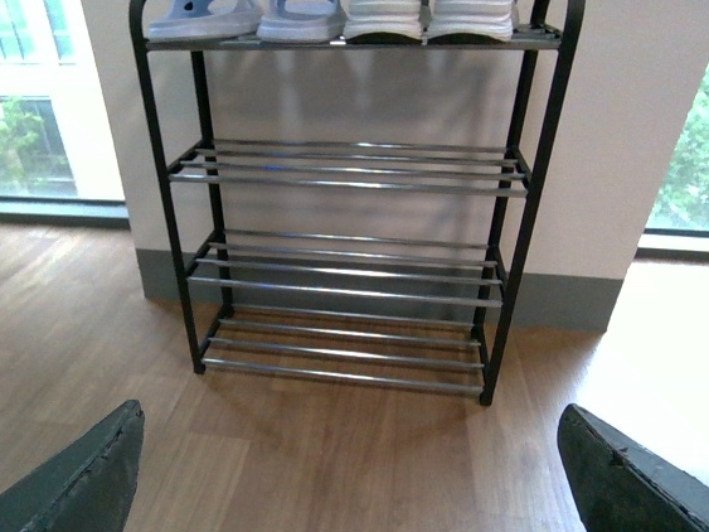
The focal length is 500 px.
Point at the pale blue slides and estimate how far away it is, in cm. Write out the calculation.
Location: (247, 18)
Edges: (160, 18), (260, 18)
Apparent size = 260 − 160 = 100 px
Physical size ≈ 12.5 cm
Depth = focal length × physical size / apparent size = 500 × 12.5 / 100 = 62.5 cm
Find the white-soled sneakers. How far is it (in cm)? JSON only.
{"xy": [461, 19], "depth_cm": 53.3}
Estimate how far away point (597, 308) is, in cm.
98.1
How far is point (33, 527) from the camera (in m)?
0.065
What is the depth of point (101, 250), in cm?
141.4
